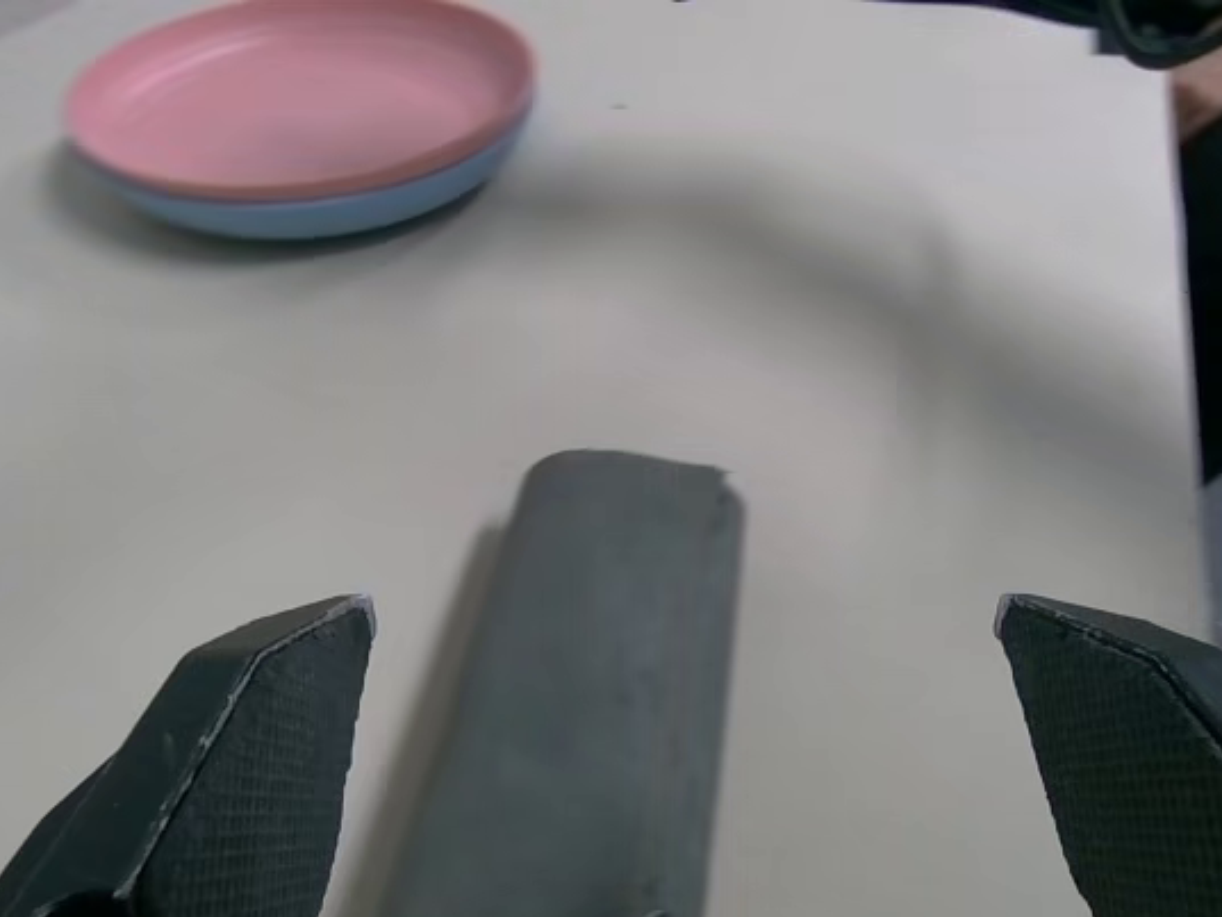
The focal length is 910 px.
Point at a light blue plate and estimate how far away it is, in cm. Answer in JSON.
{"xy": [369, 210], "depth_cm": 32.0}
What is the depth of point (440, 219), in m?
0.347
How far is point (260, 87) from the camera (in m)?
0.404
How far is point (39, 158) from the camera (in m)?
0.381
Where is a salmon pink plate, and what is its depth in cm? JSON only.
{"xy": [265, 101], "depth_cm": 39.7}
